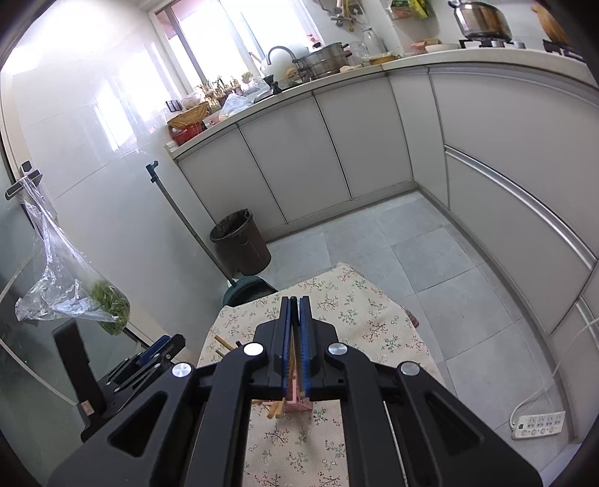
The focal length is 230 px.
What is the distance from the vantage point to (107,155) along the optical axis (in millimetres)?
605

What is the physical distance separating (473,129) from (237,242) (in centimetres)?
110.9

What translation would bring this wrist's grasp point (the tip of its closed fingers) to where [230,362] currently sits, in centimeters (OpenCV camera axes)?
(-2.3, 0.2, -6.0)

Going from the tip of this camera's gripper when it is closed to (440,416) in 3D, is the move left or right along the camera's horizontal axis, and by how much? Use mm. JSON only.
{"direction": "right", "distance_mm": 45}

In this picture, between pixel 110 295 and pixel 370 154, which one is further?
pixel 370 154

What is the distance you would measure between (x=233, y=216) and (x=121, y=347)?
37.83 inches

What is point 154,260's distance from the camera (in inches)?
30.43

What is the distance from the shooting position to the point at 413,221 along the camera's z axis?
42.50 inches

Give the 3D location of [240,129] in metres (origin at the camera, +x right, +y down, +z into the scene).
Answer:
(-0.276, -0.588, 1.022)

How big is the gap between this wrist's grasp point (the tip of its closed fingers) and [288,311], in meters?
0.022

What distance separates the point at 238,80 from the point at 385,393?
1854 mm

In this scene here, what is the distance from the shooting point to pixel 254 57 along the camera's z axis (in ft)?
4.154

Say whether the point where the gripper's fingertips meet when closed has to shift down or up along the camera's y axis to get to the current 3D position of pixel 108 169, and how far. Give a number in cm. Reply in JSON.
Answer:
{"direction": "up", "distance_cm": 32.5}

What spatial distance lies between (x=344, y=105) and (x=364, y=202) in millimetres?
581

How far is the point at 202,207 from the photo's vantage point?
1256 mm

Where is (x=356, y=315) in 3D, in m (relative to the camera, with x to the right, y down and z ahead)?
(0.145, 0.160, 0.518)

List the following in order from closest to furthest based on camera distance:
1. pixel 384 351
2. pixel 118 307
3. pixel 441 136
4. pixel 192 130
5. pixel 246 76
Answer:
pixel 118 307, pixel 384 351, pixel 441 136, pixel 192 130, pixel 246 76

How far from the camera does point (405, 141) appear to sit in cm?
106.4

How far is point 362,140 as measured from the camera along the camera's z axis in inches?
42.36

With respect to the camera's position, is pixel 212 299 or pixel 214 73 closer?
pixel 212 299

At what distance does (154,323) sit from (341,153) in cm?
112.1

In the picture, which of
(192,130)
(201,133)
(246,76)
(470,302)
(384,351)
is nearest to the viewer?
(384,351)

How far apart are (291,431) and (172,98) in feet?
6.060

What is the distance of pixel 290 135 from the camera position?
1056 mm

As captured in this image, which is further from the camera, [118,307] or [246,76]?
[246,76]

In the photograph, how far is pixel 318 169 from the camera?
1175 millimetres

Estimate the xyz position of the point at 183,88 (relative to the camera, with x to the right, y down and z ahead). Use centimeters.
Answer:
(-89.8, -126.9, 135.8)
